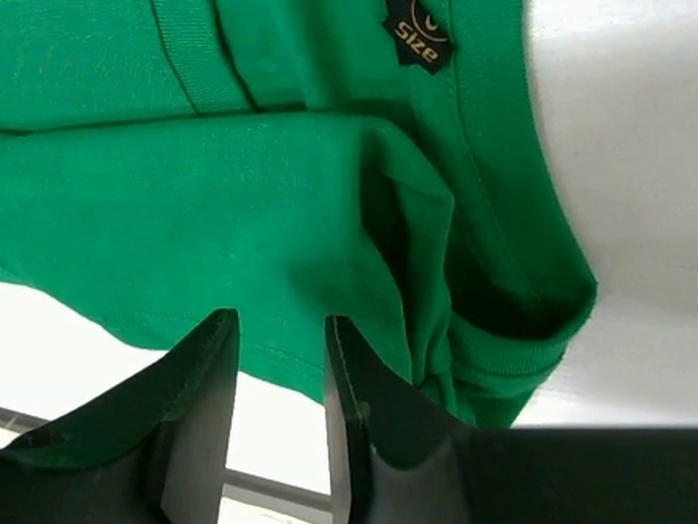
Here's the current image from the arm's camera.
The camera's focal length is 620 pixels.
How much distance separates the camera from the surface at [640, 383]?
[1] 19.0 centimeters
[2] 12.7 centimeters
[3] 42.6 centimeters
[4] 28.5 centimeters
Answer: 1
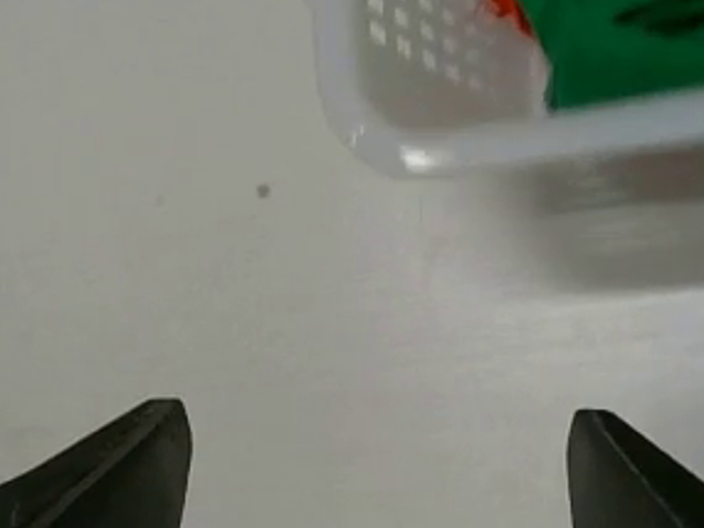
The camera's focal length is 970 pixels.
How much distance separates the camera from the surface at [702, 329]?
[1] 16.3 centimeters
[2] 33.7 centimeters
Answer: 2
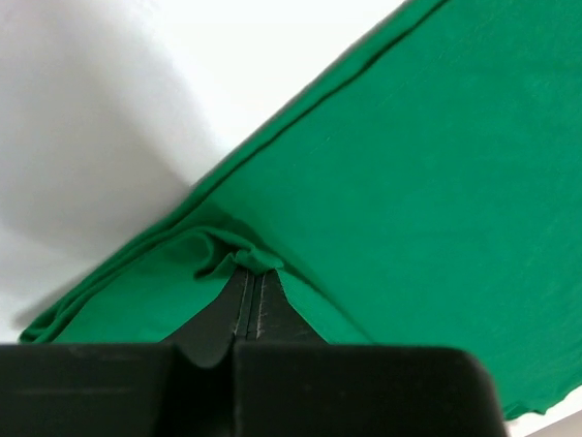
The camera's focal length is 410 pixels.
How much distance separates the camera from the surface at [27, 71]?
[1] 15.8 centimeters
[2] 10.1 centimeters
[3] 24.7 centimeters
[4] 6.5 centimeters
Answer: 2
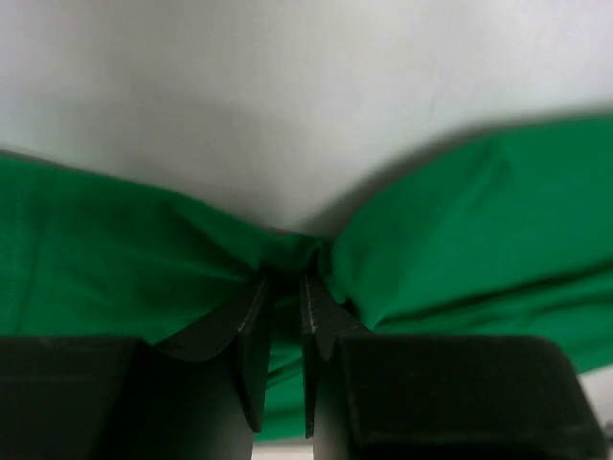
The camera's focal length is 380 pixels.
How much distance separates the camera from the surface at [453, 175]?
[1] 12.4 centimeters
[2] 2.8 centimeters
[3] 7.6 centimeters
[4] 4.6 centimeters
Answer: 1
